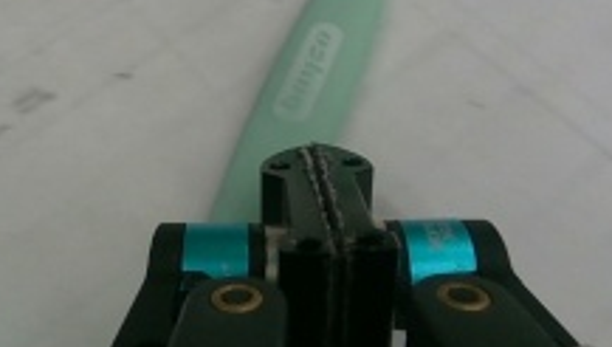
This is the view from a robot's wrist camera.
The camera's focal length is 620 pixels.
the point at (167, 325) depth from viewpoint - 2.7 inches
the point at (291, 49) → the point at (497, 204) length - 2.0 inches
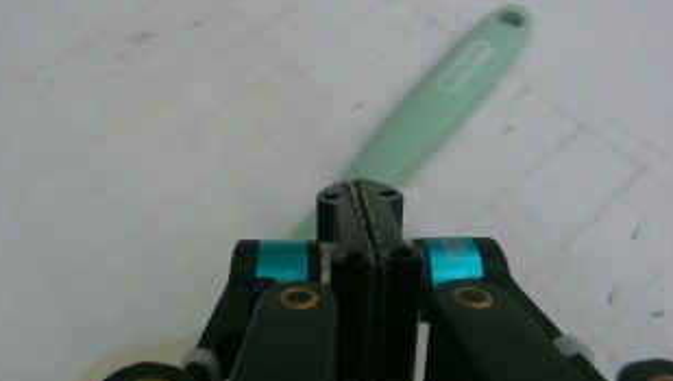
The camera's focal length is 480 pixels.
the point at (630, 131) depth from viewpoint - 5.4 inches
the point at (127, 66) → the point at (630, 131) length - 6.2 inches
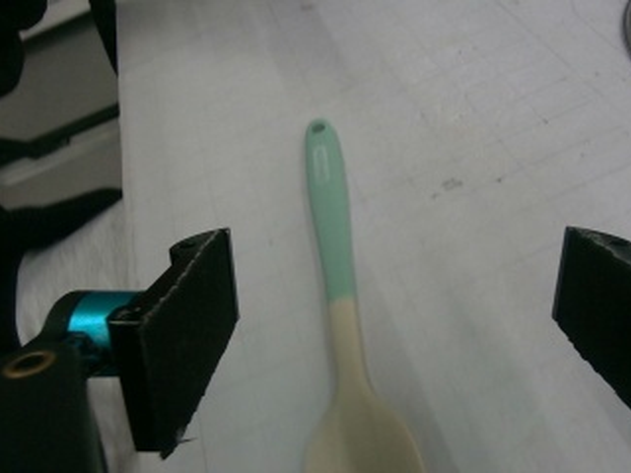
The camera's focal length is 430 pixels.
the point at (172, 97) depth from viewpoint - 11.5 inches
the point at (557, 176) → the point at (428, 239) length - 2.5 inches
